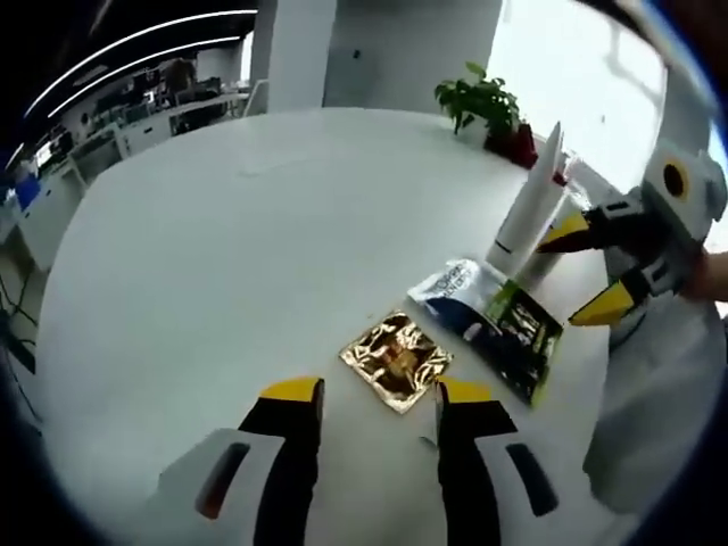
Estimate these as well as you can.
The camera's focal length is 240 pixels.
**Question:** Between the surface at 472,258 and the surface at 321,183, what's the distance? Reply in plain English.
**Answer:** I get 23.7 cm.

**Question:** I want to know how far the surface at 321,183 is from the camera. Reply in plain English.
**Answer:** The surface at 321,183 sits about 33.9 cm away.

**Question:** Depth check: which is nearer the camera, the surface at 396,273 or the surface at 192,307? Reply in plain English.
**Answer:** The surface at 192,307 sits closer.

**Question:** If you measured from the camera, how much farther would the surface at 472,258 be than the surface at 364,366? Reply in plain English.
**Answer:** The gap is 10.5 cm.

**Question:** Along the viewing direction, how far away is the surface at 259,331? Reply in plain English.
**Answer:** About 16.7 cm from the camera.

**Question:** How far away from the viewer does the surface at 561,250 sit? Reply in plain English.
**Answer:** Its depth is about 15.0 cm.

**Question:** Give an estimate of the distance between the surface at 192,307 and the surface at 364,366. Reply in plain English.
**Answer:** Roughly 15.4 cm.

